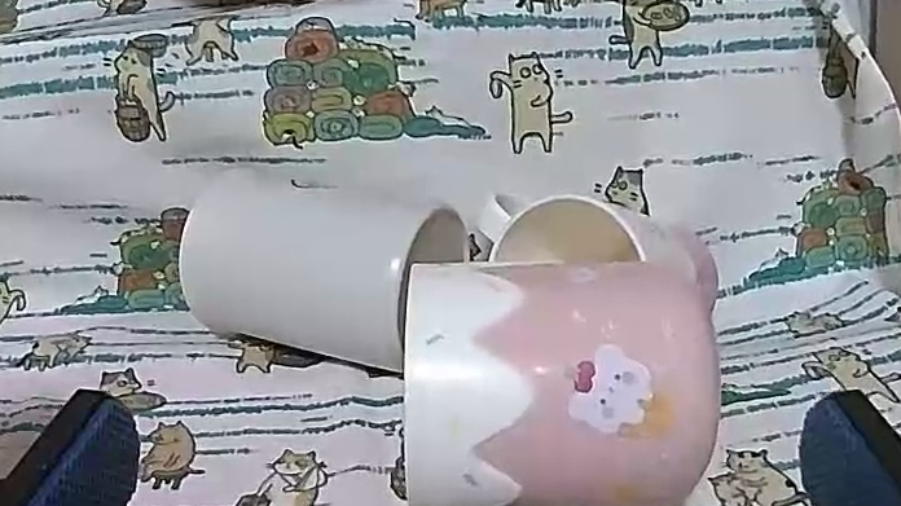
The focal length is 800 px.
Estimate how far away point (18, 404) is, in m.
0.32
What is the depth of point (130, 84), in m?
0.38
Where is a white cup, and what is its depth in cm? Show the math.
Pixel: (289, 264)
Endpoints: (301, 349), (336, 187)
Size in pixels = √((336 - 301)² + (349 - 187)²) = 166 px
Actual size ≈ 7.3 cm
Depth = focal length · actual size / size in pixels = 800 · 7.3 / 166 = 35.2 cm
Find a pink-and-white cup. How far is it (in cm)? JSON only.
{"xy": [562, 387], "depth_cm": 21.5}
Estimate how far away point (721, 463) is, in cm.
27.2
